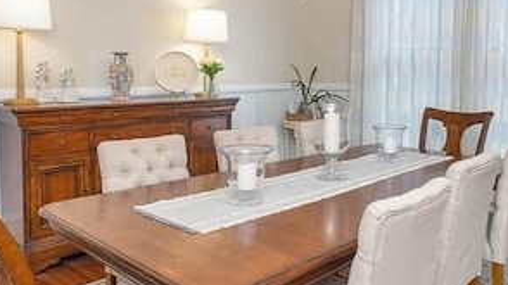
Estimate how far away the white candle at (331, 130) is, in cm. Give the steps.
Edge pixels: (332, 110), (332, 154)
Real size: about 19.9 cm
Size in the image = 154 - 110 = 44 px
Focal length: about 480 px
Depth = focal length * real size / size in the image = 480 * 19.9 / 44 = 217.1 cm
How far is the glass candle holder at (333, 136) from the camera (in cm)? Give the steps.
Edge pixels: (332, 100), (331, 181)
Real size: about 36.9 cm
Size in the image = sqrt((332 - 331)^2 + (181 - 100)^2) = 81 px
Depth = focal length * real size / size in the image = 480 * 36.9 / 81 = 218.7 cm
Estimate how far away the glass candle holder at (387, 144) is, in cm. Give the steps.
Edge pixels: (388, 123), (388, 160)
Real size: about 20.1 cm
Size in the image = 160 - 123 = 37 px
Depth = focal length * real size / size in the image = 480 * 20.1 / 37 = 260.8 cm
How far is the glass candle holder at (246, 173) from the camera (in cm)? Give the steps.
Edge pixels: (246, 144), (246, 203)
Real size: about 21.7 cm
Size in the image = 203 - 144 = 59 px
Depth = focal length * real size / size in the image = 480 * 21.7 / 59 = 176.5 cm
